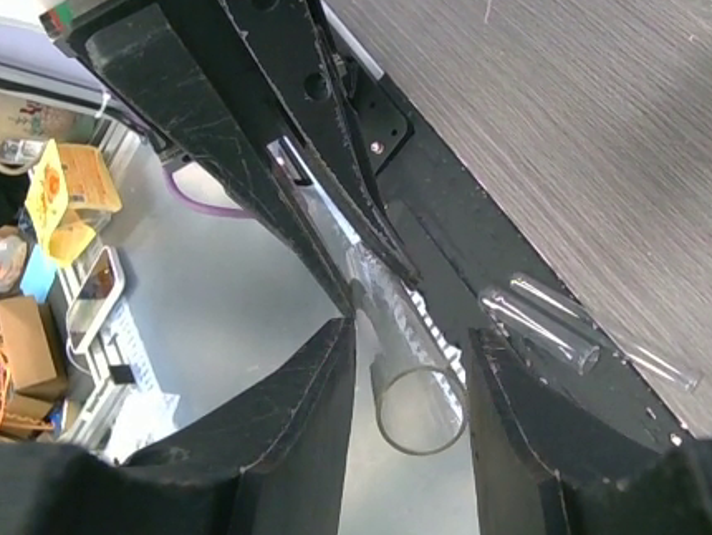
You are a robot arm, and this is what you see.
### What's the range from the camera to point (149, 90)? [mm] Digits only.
179

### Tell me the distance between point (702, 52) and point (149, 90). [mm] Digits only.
362

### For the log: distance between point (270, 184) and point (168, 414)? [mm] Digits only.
631

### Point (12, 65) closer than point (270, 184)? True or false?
false

